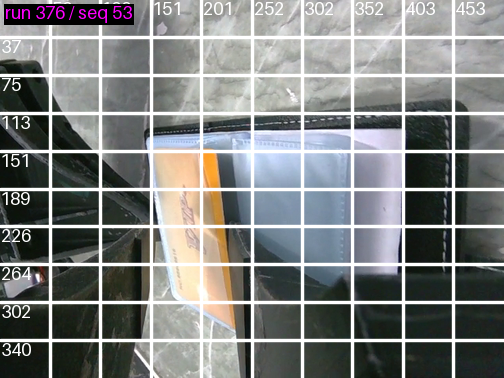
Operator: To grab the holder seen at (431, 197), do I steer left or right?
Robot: right
